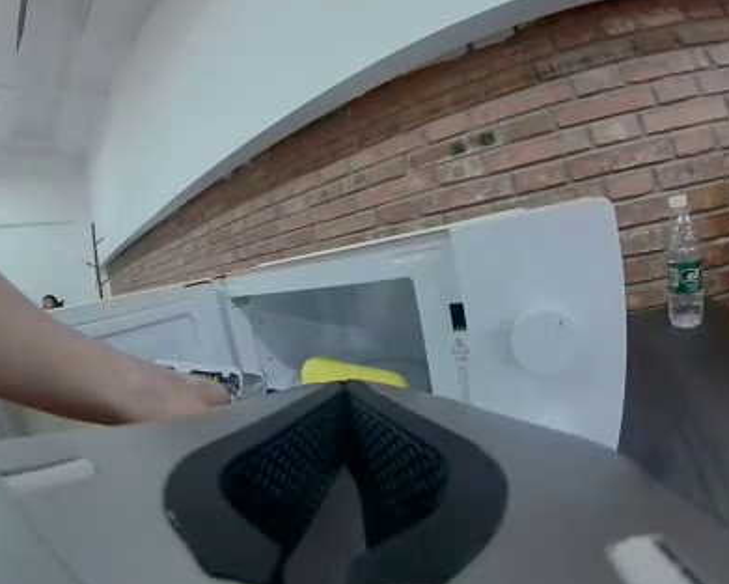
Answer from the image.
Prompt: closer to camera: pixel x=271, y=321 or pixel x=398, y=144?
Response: pixel x=271, y=321

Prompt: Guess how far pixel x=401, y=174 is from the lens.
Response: 0.694m

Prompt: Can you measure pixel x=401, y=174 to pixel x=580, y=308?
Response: 0.641m

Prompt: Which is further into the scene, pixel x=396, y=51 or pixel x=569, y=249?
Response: pixel x=396, y=51

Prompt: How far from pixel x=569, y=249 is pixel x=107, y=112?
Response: 3.455m

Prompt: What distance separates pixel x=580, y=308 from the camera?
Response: 0.138m

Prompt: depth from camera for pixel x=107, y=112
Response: 1.751m

